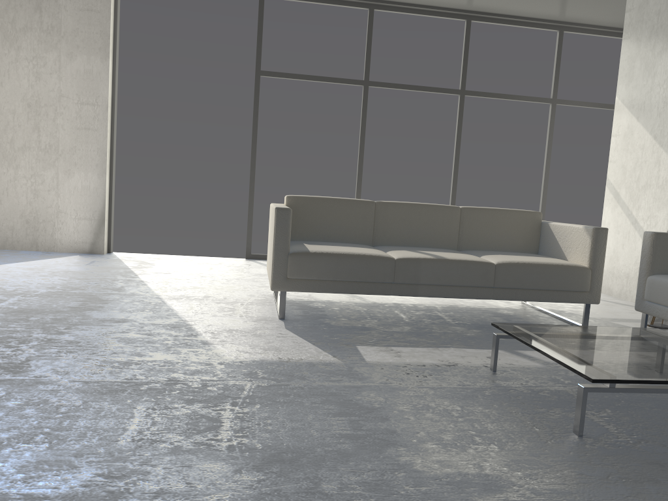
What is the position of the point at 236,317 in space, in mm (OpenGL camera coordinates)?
(-513, -352, -3044)

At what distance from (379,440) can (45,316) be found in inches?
75.6

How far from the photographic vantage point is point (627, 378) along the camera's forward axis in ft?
5.68

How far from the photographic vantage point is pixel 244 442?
5.11 ft

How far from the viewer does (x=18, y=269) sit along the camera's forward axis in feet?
13.4

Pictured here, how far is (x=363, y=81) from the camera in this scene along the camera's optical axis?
18.1 feet

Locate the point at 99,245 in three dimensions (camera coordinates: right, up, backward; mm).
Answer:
(-2094, 44, -5166)

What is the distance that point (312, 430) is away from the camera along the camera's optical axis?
1669 mm

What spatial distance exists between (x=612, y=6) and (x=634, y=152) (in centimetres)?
154

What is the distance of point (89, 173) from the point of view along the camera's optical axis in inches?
200

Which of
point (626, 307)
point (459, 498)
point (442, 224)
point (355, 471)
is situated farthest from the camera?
point (626, 307)

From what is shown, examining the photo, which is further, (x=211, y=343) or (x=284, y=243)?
(x=284, y=243)

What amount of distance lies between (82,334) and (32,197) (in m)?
3.07

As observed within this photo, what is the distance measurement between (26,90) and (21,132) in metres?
0.36

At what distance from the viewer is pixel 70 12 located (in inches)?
194

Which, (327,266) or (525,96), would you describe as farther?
(525,96)

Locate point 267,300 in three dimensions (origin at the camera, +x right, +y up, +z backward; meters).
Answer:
(-0.41, -0.31, -3.56)

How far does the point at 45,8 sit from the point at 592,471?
17.4 feet

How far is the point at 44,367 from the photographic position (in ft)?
6.74

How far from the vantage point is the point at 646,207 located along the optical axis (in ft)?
14.3

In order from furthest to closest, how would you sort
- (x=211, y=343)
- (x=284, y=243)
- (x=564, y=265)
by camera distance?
(x=564, y=265) → (x=284, y=243) → (x=211, y=343)

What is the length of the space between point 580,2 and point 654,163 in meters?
1.75

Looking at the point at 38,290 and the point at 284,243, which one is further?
the point at 38,290
